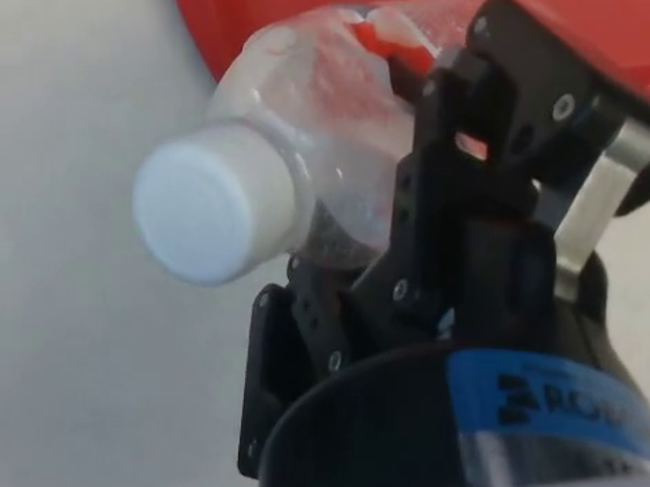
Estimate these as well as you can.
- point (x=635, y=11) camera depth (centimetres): 41
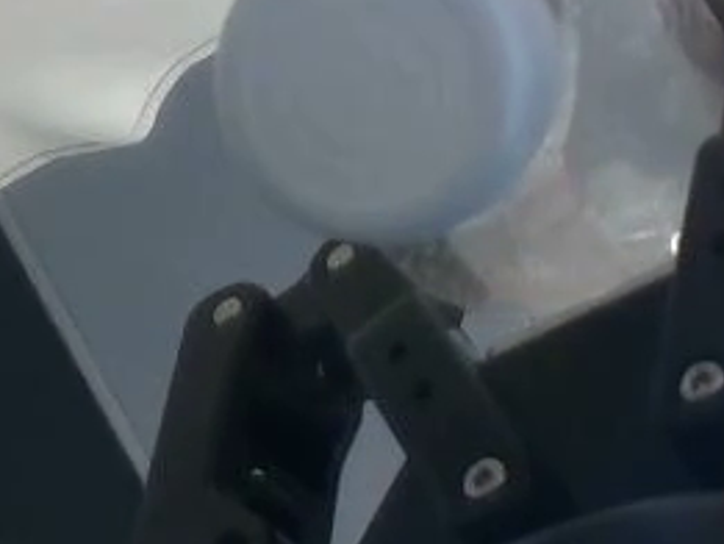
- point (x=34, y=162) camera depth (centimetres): 86
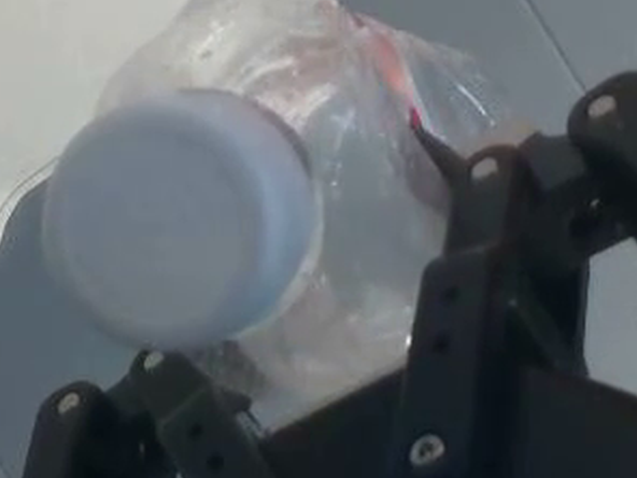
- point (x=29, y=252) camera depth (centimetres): 149
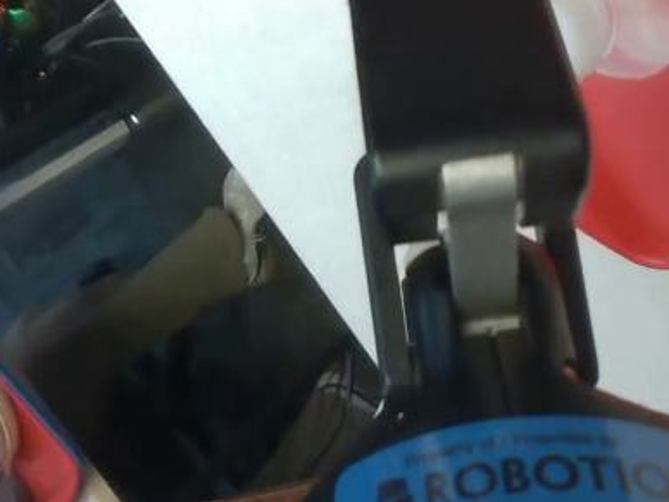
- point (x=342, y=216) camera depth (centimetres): 68
